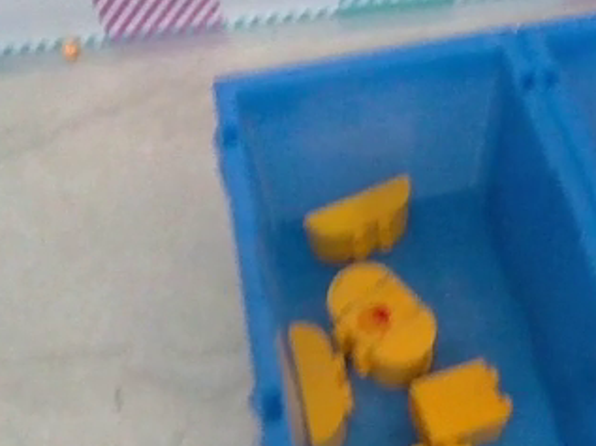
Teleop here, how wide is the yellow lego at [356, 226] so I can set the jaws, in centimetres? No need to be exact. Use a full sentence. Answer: In reality, the yellow lego at [356, 226] is 3 centimetres wide.
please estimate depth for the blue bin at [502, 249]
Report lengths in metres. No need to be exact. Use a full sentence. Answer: The depth of the blue bin at [502, 249] is 0.42 metres.
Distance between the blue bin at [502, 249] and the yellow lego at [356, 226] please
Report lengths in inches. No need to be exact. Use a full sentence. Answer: The blue bin at [502, 249] and the yellow lego at [356, 226] are 3 inches apart.
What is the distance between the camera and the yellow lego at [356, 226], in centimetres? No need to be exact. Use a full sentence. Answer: The estimated depth of the yellow lego at [356, 226] from the camera is 41 centimetres.
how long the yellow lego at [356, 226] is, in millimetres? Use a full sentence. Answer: In real life, the yellow lego at [356, 226] is about 58 millimetres long.
